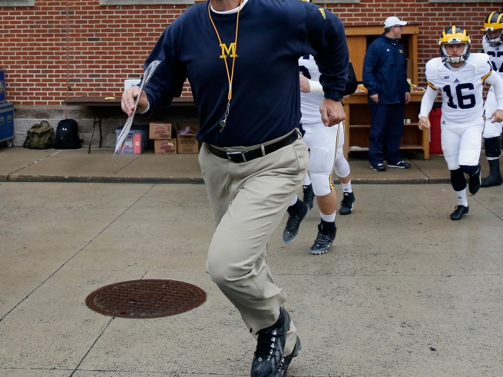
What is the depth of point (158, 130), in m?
12.79
